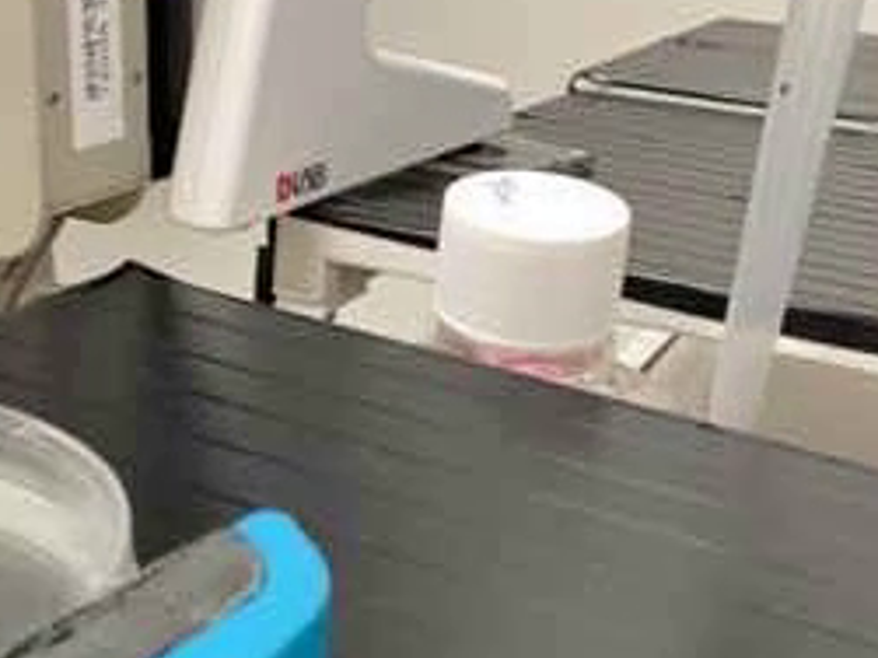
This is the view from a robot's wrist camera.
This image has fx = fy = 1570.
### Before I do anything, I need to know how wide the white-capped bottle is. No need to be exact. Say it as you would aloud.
four centimetres

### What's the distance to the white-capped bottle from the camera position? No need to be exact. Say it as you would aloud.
thirty-three centimetres

